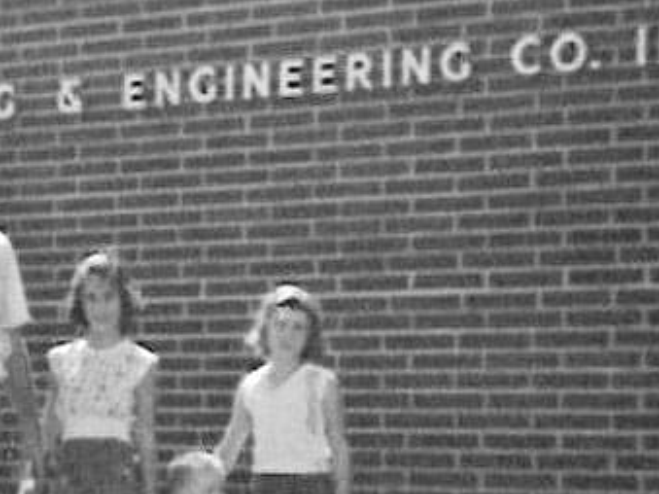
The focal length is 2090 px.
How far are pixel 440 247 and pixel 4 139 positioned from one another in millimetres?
2381

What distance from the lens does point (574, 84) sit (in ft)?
27.9

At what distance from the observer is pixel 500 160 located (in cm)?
865

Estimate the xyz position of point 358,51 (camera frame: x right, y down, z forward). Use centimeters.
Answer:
(12, -84, 900)

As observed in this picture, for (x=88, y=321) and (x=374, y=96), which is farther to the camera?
(x=374, y=96)

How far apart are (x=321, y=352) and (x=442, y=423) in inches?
49.0

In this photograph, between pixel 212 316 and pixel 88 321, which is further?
pixel 212 316

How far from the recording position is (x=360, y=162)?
8.95 m

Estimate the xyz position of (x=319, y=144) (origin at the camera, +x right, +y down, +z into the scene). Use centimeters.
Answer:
(-4, -44, 906)

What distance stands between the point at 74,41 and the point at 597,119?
2.65 meters

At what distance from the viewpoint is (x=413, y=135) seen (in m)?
8.86

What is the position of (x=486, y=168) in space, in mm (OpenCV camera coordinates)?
(648, -324, 8674)

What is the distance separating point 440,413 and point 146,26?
2295 millimetres

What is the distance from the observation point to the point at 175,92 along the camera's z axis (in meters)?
9.43

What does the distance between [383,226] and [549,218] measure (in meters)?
0.76

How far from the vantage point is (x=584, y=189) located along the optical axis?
8442 millimetres

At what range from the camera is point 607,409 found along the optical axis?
8327 mm

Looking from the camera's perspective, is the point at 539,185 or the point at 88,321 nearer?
the point at 88,321

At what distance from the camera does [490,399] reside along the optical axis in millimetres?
8585

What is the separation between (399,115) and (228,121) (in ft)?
2.75

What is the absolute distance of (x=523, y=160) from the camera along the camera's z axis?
859 centimetres
